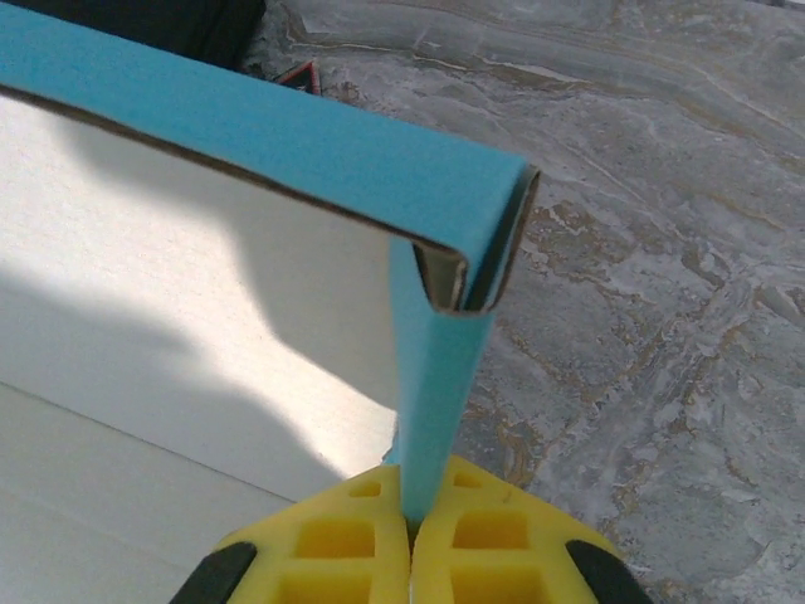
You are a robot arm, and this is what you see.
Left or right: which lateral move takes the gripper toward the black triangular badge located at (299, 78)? left
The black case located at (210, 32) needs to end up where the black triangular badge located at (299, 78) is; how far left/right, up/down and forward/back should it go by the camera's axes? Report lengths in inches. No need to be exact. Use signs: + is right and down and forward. 2, 0, 1
